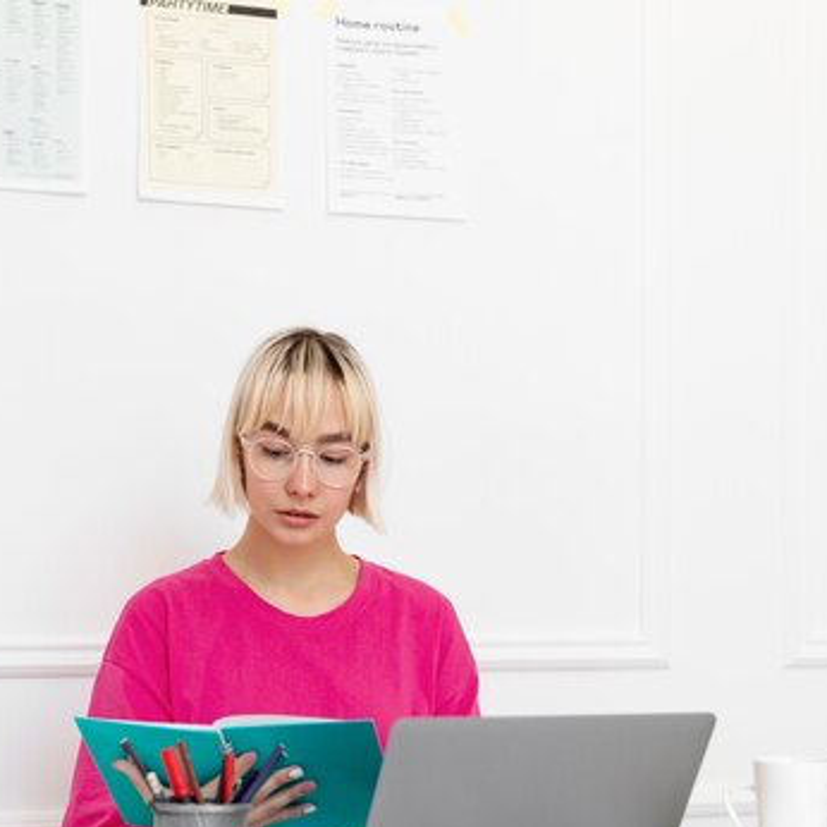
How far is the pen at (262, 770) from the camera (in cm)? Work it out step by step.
Edges: (283, 745), (237, 802)
Actual size across the line of sight ~ 6.8 cm
Size in the image = sqrt((283 - 237)**2 + (802 - 745)**2) = 73 px
Focal length ~ 1760 px
Depth = focal length * actual size / size in the image = 1760 * 6.8 / 73 = 163.9 cm
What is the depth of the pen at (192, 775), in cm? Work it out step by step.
Edges: (179, 741), (199, 803)
Actual size across the line of sight ~ 5.9 cm
Size in the image = sqrt((199 - 179)**2 + (803 - 741)**2) = 65 px
Depth = focal length * actual size / size in the image = 1760 * 5.9 / 65 = 159.8 cm
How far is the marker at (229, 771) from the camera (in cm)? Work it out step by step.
Edges: (230, 745), (225, 804)
Actual size across the line of sight ~ 5.3 cm
Size in the image = sqrt((230 - 225)**2 + (804 - 745)**2) = 59 px
Depth = focal length * actual size / size in the image = 1760 * 5.3 / 59 = 158.1 cm
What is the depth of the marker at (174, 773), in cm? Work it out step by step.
Edges: (169, 746), (183, 801)
Actual size across the line of sight ~ 5.1 cm
Size in the image = sqrt((183 - 169)**2 + (801 - 746)**2) = 57 px
Depth = focal length * actual size / size in the image = 1760 * 5.1 / 57 = 157.5 cm
